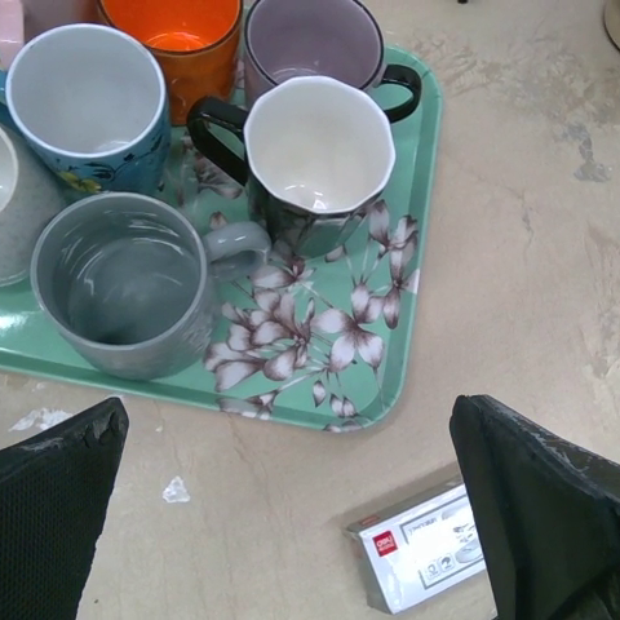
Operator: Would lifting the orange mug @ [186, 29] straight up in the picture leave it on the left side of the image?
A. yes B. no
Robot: A
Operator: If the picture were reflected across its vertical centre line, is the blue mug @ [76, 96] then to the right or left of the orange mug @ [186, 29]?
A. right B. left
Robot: A
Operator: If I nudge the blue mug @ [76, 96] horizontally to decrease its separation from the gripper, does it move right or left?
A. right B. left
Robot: A
